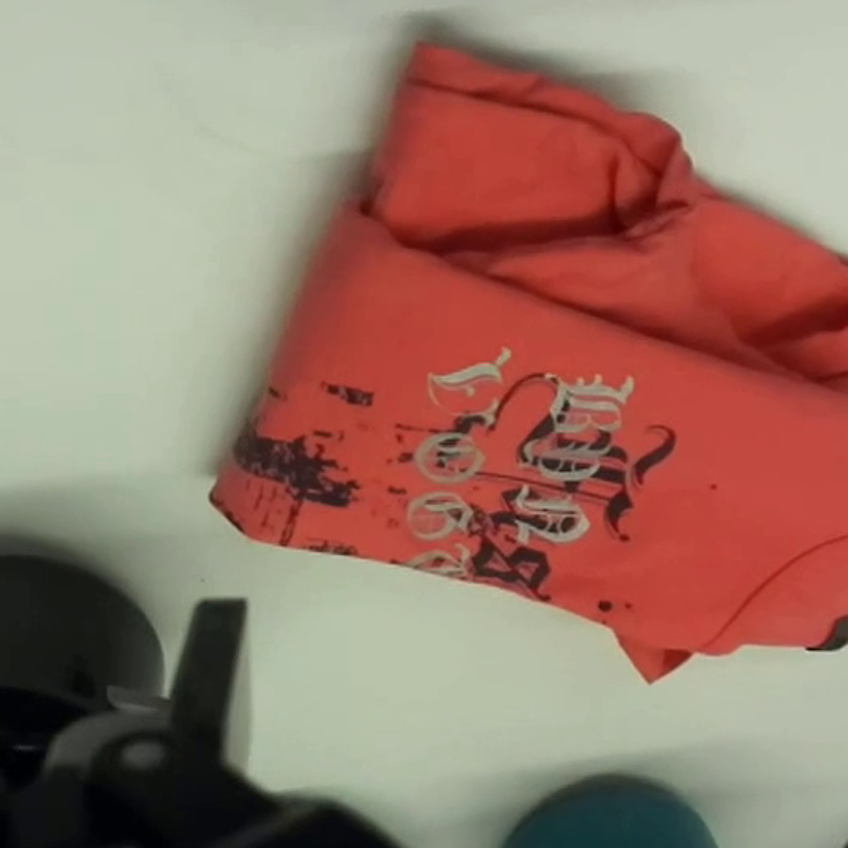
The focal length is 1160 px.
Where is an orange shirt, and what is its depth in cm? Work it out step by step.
Position in the image: (595, 408)
Edges: (580, 614), (726, 199)
Size in pixels = sqrt((726 - 580)**2 + (614 - 199)**2) = 440 px
Physical size ~ 15.6 cm
Distance = focal length * physical size / size in pixels = 1160 * 15.6 / 440 = 41.1 cm
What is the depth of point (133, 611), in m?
0.46
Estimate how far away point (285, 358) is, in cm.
38.6
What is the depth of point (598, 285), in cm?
37.2
